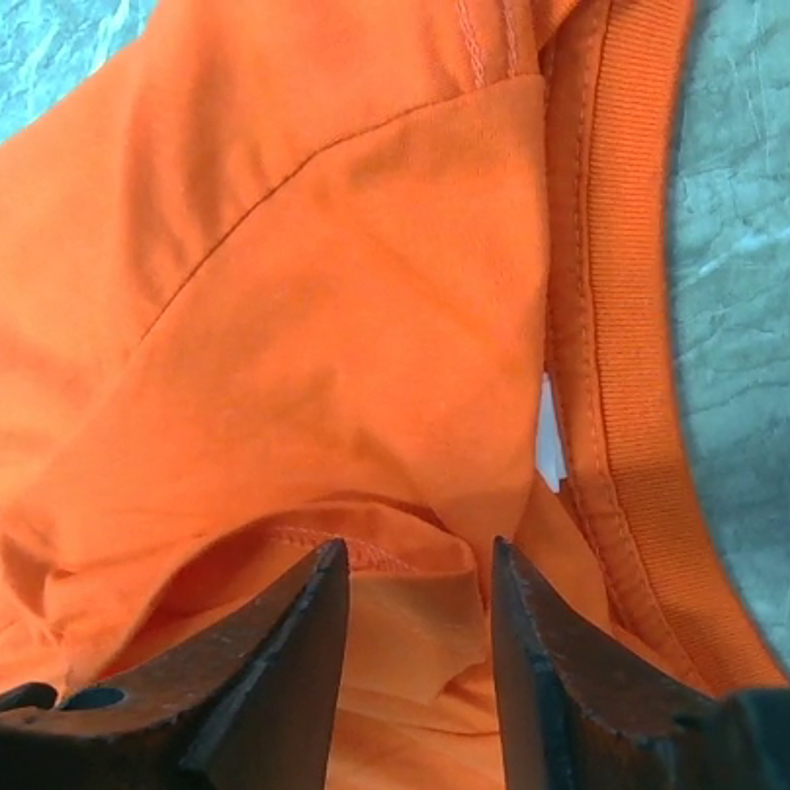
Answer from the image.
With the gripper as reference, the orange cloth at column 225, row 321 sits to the left.
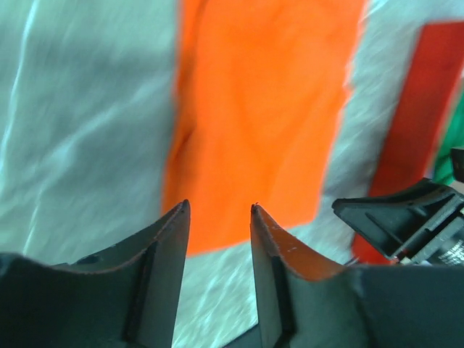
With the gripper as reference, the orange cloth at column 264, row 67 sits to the right.
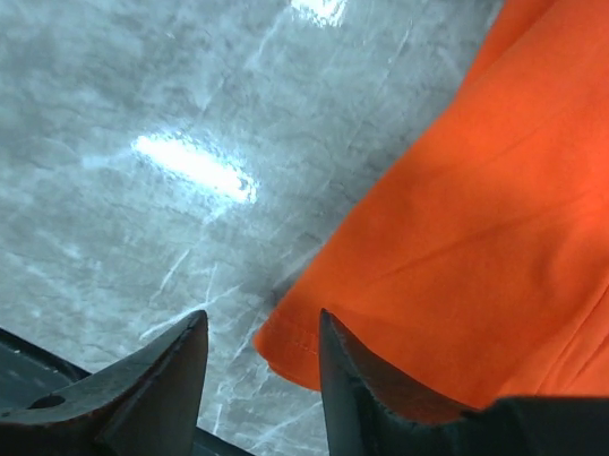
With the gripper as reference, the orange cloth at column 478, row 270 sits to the right.
